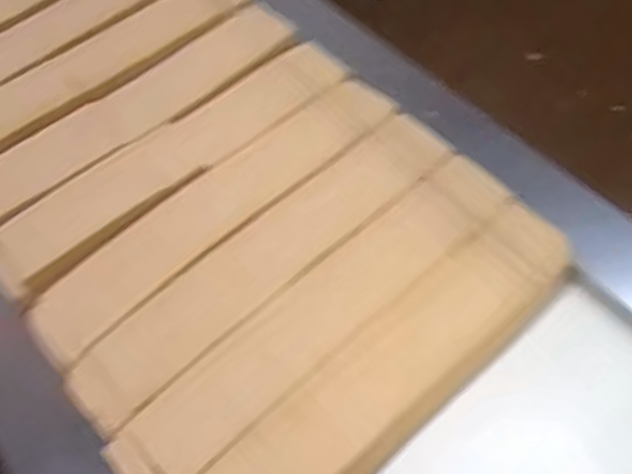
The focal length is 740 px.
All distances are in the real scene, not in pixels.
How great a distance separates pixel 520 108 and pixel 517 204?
4.656 feet

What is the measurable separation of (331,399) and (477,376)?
0.136m

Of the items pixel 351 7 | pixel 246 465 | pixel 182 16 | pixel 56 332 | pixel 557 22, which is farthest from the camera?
pixel 351 7

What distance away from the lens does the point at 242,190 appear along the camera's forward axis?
2.348 feet

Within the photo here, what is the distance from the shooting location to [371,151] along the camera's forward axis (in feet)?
2.335

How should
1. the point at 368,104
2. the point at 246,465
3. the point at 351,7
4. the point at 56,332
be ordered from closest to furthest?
the point at 246,465 → the point at 56,332 → the point at 368,104 → the point at 351,7

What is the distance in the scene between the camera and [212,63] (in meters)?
0.817

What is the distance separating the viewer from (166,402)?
61.3cm

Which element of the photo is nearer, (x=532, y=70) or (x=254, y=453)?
(x=254, y=453)

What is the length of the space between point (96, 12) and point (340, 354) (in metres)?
0.534

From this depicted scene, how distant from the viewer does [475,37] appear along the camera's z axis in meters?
1.990

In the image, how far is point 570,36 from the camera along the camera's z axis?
6.213 ft

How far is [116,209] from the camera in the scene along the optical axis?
0.729 metres

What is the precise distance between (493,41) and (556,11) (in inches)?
7.20

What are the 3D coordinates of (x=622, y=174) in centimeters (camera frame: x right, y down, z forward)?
(83.9, -17.0, 194.6)

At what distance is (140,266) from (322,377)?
205mm

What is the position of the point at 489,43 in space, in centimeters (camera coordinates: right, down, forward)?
(47.9, -53.4, 198.1)

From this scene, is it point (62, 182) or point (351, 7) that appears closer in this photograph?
point (62, 182)

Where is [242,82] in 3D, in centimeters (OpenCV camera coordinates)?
(-7.8, -16.6, 79.9)

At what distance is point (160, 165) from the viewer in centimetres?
74.7

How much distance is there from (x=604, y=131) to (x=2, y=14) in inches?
59.92

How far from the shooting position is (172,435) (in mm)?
595

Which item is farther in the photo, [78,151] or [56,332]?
[78,151]
